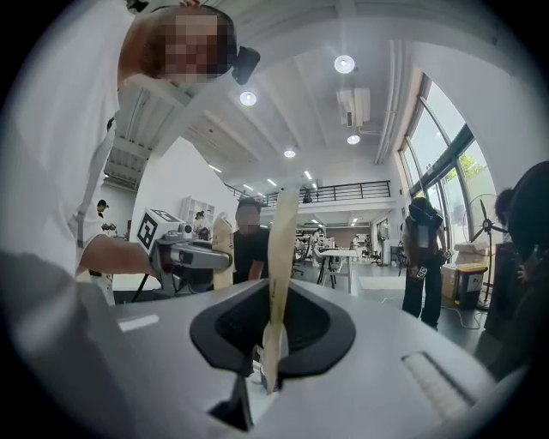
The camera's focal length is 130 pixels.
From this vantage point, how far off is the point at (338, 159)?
Estimated at 233.9 in.

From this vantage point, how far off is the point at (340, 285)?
Estimated at 96.5 in.

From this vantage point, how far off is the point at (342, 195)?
Estimated at 222.8 in.

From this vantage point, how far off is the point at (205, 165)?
Estimated at 150.2 in.

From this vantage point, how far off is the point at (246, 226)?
Estimated at 37.2 in.

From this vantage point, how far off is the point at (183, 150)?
Estimated at 120.7 in.

